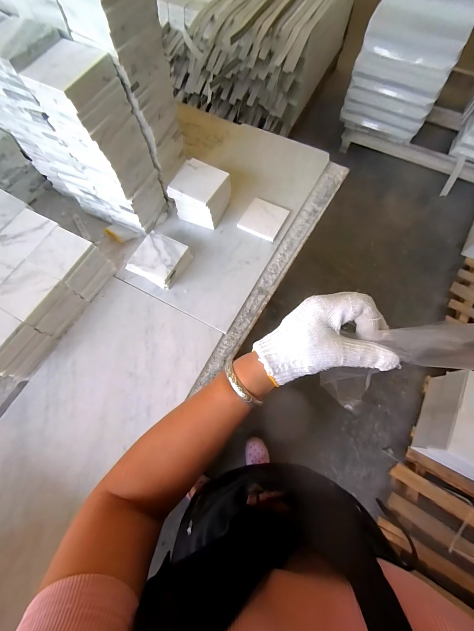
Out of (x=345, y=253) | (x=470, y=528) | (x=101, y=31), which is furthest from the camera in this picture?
(x=345, y=253)

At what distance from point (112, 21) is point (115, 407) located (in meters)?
0.605

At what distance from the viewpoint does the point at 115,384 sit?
1.779 ft

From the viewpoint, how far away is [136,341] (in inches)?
22.53

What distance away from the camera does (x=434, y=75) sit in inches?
50.70

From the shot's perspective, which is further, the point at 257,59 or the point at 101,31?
the point at 257,59

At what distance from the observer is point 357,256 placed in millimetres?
1596

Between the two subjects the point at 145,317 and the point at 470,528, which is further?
the point at 470,528

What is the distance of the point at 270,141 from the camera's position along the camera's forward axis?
2.567 ft

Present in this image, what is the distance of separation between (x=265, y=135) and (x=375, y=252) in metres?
1.088

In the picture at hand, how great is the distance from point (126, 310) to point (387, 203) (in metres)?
1.932

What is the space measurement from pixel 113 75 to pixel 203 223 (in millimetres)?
302

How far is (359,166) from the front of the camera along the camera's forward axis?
181.7 cm

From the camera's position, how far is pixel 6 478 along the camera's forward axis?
1.561ft

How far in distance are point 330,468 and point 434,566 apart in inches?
17.30

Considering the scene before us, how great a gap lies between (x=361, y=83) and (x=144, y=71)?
1.505 metres

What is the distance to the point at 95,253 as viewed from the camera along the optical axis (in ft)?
1.892

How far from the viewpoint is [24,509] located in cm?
45.7

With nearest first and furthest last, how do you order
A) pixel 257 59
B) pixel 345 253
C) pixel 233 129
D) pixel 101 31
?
pixel 101 31 → pixel 233 129 → pixel 257 59 → pixel 345 253

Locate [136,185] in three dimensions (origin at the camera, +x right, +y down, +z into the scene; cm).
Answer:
(-20.7, -26.8, 56.1)

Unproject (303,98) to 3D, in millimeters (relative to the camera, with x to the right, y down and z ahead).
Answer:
(369, -1215, 1516)

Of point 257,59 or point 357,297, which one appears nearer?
point 357,297

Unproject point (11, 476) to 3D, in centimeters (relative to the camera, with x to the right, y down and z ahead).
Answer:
(-39.7, 28.5, 47.9)
